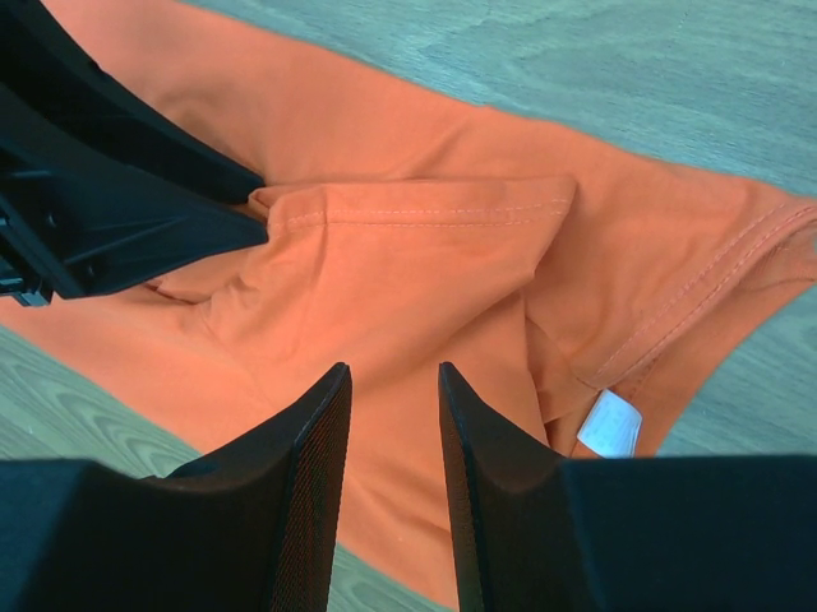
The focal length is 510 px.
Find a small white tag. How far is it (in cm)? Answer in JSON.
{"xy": [608, 432], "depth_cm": 20.1}
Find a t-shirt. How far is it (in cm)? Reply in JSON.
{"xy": [503, 245], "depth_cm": 20.0}
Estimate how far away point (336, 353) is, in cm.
23.7
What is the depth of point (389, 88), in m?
0.220
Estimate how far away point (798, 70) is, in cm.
17.4
